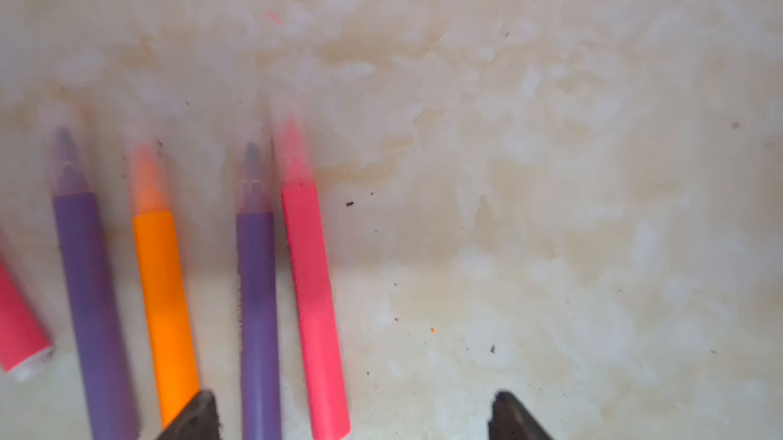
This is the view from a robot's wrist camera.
Suppose the orange pen at <176, 370> is dragged straight away from the pink pen at <301, 206>. Which way does it move in the camera's view, left or right? -> left
Should the operator aim the camera further left or right to frame the orange pen at <176, 370> in the middle? -> left
A hand reaching in from which edge of the photo is more likely to knock the pen cap at <59, 117>, right or left? -> left
Treating the picture as a map oriented with south at the top, which is further south: the pen cap at <59, 117> or the orange pen at <176, 370>? -> the pen cap
Which direction, right or left from the camera's perspective, does the pen cap at <59, 117> travel if someone pushes it directly toward the pink pen at <301, 206>? -> right
